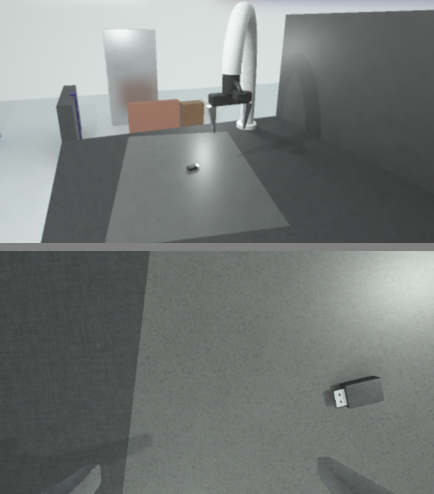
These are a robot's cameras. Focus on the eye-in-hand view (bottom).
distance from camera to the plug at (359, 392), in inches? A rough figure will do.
9 in
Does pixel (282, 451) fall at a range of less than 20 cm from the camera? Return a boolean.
False
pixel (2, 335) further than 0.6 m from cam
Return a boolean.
False
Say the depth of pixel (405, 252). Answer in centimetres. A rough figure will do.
22 cm
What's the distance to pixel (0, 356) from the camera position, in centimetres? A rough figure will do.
23 cm
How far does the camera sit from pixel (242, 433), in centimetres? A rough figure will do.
24 cm
